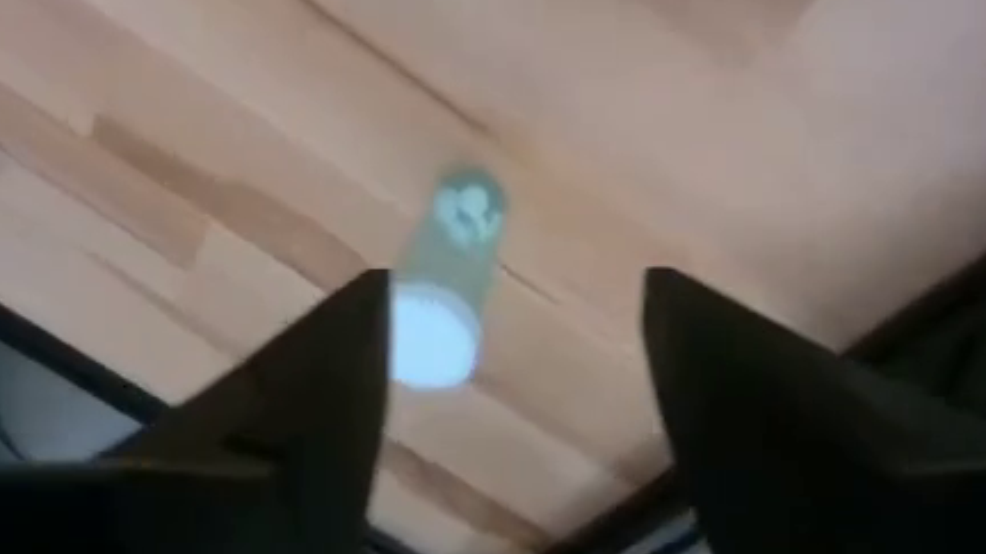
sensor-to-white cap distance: 0.17 meters.
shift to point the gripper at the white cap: 0.02 meters left / 0.03 meters down.
